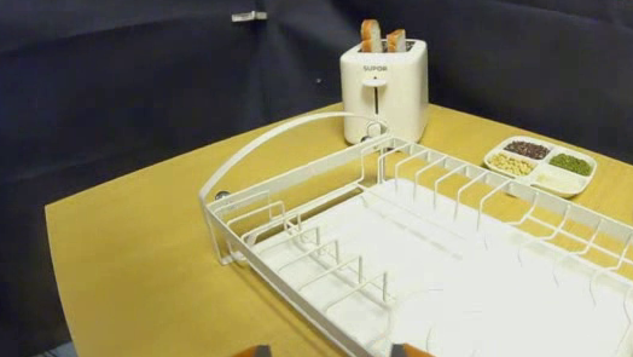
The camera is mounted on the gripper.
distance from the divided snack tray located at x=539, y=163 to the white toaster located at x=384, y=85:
25.9 centimeters.
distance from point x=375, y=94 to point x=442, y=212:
22.6 centimeters.
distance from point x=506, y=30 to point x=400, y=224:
51.4 centimeters.
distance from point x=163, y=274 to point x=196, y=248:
5.3 centimeters.
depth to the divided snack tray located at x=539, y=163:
50.8 centimeters.
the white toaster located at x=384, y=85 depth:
52.8 centimeters.
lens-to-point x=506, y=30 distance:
63.7 centimeters.
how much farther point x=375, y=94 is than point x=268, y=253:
15.3 centimeters.
